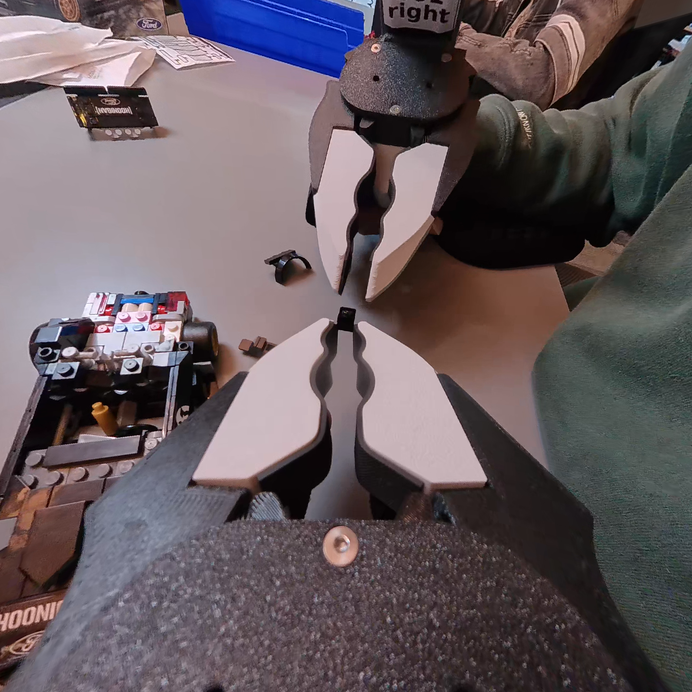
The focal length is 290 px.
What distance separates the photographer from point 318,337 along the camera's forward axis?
0.365ft

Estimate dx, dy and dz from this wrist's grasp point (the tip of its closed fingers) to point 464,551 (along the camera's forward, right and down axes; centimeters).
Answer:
(-9.5, 2.1, 4.4)

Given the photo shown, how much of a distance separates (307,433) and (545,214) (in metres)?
0.322

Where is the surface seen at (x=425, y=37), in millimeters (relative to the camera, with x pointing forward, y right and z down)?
(164, 45, -174)

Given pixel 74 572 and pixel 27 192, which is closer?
pixel 74 572

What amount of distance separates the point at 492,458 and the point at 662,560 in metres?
0.126

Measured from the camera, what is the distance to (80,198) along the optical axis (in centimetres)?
23.1

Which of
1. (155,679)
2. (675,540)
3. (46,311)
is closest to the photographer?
(155,679)

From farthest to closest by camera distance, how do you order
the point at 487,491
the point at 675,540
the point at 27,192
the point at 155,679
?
the point at 27,192
the point at 675,540
the point at 487,491
the point at 155,679

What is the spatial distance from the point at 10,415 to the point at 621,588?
29.9cm

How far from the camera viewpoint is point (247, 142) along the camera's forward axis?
0.325 m

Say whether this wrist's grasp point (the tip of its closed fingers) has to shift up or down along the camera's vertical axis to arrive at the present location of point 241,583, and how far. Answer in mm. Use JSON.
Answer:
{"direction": "down", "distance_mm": 46}

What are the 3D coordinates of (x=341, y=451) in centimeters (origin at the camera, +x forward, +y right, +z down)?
(16.2, -0.3, 5.9)

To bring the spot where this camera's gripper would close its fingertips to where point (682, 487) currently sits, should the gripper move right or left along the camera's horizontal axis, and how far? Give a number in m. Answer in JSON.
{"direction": "right", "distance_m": 0.141}

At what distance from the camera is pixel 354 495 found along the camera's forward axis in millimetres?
152

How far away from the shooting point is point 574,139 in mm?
244

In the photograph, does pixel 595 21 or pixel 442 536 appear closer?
pixel 442 536

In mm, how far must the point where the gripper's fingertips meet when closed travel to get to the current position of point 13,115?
397

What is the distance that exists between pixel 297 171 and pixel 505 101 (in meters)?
0.198

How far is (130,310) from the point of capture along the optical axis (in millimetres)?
162

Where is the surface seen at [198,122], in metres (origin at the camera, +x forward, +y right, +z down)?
(0.331, -0.168, -0.255)

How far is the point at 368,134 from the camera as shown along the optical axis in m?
0.171

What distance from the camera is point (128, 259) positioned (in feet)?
0.681

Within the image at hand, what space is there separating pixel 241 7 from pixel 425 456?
0.706m

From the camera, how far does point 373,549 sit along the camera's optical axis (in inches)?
1.92

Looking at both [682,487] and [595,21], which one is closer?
[682,487]

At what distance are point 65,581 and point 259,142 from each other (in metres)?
0.388
